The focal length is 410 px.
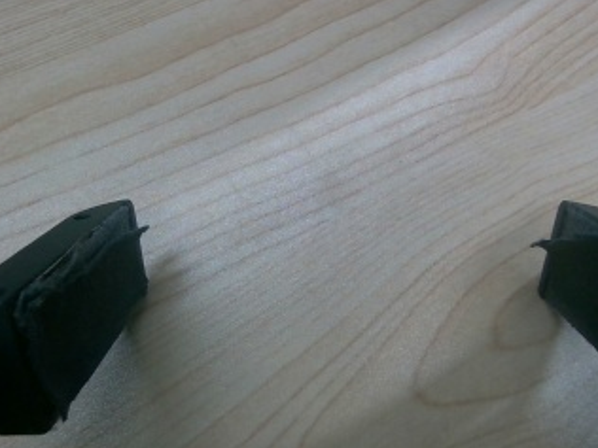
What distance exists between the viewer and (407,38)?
0.414 feet

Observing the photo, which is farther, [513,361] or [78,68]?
[78,68]

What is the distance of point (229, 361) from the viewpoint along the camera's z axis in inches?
3.72

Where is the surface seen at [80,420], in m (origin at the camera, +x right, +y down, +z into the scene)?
(-0.048, 0.043, 0.091)

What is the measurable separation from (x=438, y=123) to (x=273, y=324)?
0.07 metres

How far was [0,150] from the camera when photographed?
0.11 metres

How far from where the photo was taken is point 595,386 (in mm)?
92

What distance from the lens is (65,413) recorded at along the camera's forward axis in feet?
0.21

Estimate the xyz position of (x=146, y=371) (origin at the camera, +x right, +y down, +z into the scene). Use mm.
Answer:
(-35, 34, 94)

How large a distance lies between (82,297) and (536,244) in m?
0.10

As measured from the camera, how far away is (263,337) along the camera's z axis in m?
0.10

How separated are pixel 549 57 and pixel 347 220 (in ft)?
0.28

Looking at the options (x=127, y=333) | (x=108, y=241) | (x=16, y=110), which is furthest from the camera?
(x=16, y=110)

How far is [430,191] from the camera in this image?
10.8 centimetres

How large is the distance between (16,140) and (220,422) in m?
0.09

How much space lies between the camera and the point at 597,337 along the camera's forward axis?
0.07 metres

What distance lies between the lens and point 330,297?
0.326 ft

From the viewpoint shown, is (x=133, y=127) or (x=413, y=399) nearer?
(x=413, y=399)

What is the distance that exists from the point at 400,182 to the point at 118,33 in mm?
97

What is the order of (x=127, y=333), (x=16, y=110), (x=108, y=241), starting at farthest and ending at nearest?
(x=16, y=110) > (x=127, y=333) > (x=108, y=241)

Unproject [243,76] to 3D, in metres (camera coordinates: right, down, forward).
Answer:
(-0.016, -0.044, 0.122)

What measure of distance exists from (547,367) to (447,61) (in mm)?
89

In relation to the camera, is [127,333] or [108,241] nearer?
[108,241]
